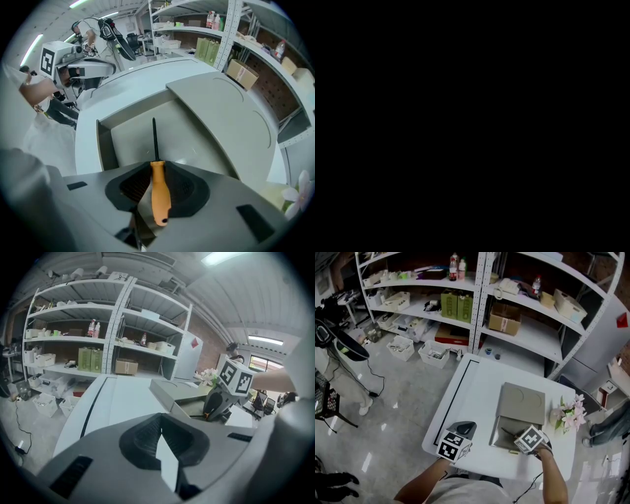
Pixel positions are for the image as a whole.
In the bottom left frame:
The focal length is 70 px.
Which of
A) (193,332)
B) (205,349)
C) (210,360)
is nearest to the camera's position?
(193,332)

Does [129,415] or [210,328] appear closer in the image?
[129,415]

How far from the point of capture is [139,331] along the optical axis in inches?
52.64

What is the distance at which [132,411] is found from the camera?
0.635 feet

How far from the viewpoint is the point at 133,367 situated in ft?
3.108

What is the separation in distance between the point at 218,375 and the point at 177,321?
6.559 feet

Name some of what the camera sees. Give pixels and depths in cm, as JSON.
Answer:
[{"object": "container", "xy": [182, 394], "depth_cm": 27.0}]

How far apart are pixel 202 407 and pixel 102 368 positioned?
1039mm

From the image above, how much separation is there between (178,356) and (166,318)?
3.351 ft

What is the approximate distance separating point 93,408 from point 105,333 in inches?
62.13

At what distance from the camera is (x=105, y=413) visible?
0.156 meters

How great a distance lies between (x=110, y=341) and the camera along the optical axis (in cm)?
72.5

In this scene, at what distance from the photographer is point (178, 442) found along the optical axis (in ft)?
0.219

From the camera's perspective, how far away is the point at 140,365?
158.5cm

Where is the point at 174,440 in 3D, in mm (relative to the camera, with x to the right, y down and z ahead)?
(19, 75, 72)

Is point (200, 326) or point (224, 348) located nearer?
point (200, 326)

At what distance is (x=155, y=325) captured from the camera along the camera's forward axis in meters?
1.020

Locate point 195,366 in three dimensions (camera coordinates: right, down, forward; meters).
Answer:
(0.739, -0.231, 1.420)
